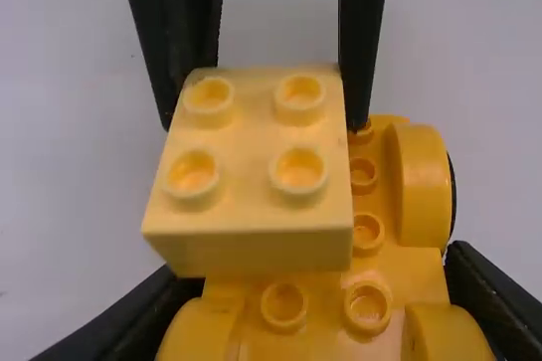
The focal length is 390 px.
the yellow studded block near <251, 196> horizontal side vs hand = left
